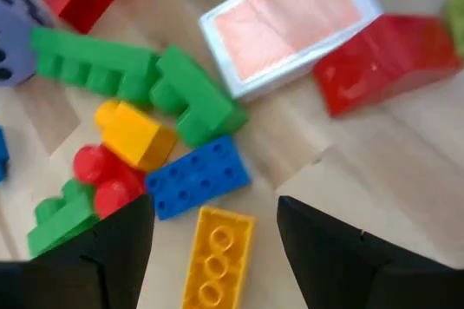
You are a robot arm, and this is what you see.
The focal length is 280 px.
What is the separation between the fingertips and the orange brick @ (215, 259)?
70 millimeters
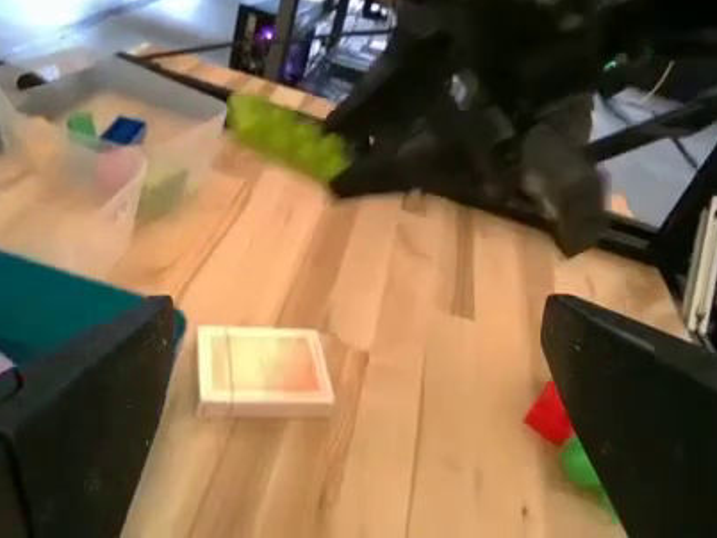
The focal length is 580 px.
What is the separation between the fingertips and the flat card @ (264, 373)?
304 millimeters
